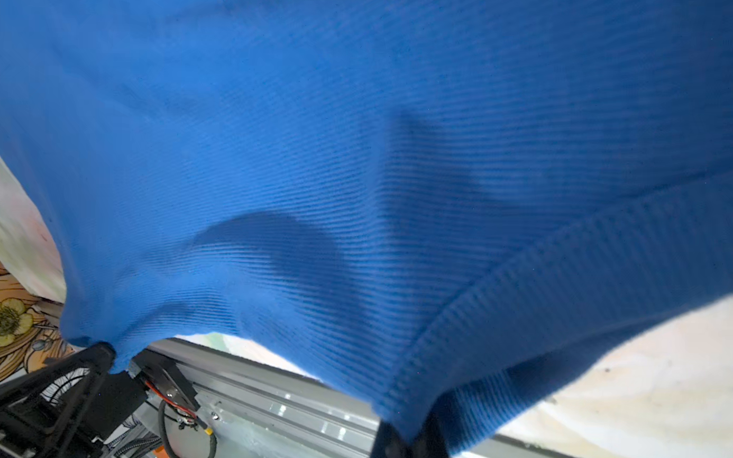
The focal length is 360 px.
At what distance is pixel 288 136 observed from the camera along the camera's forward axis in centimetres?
10.6

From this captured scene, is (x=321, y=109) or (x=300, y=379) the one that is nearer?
(x=321, y=109)

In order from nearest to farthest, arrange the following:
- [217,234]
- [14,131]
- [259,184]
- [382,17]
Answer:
[382,17] < [259,184] < [217,234] < [14,131]

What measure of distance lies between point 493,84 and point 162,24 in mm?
102

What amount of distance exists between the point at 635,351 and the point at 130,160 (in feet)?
0.681

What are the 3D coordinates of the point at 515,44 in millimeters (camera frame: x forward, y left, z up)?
(66, -30, 34)

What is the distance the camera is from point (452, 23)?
0.069 metres

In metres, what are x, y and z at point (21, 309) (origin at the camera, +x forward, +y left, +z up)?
(0.639, 0.539, -0.115)

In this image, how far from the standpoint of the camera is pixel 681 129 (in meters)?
0.060

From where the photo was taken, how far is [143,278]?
22.5 centimetres

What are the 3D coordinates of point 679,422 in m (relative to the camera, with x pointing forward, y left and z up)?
(0.102, -0.098, -0.057)

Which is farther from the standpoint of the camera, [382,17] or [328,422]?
[328,422]

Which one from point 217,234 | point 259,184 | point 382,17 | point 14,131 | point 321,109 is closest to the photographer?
point 382,17

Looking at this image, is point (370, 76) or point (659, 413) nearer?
point (370, 76)

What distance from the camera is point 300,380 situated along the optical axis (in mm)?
248

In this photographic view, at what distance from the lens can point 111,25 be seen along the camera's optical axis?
0.130 meters

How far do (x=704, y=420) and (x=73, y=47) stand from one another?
0.826 feet

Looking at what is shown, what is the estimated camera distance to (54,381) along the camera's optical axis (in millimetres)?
288

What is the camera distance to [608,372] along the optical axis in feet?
0.352

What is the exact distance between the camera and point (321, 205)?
109 mm

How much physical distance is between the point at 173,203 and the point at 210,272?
3.2 centimetres

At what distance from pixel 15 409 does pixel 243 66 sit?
1.038 feet

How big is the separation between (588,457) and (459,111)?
14.0 cm
